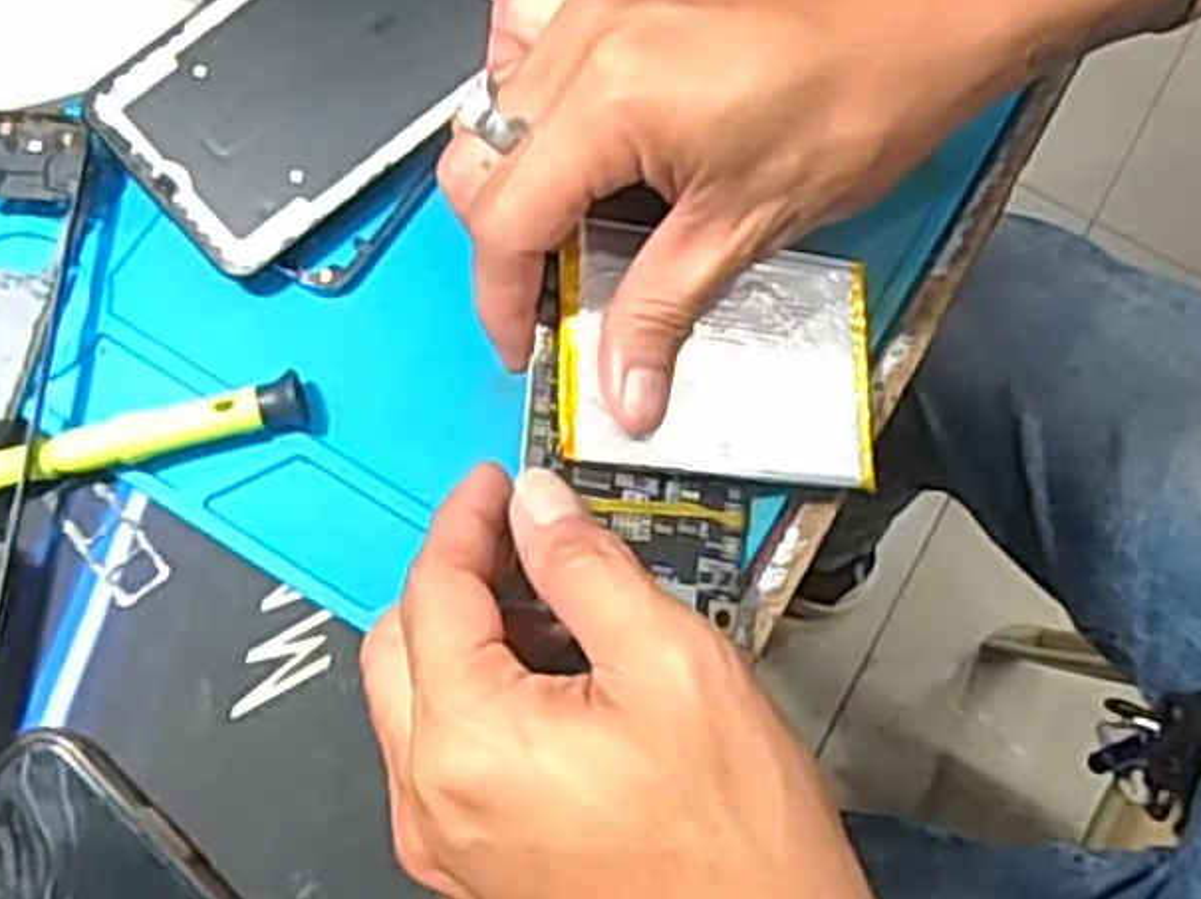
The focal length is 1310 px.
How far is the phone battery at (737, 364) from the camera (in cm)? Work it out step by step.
Endpoints: (551, 354), (870, 354)
True span ≈ 8.2 cm
Span in pixels = 870 - 551 = 319 px
Distance = focal length · true span / span in pixels = 1310 · 8.2 / 319 = 33.7 cm
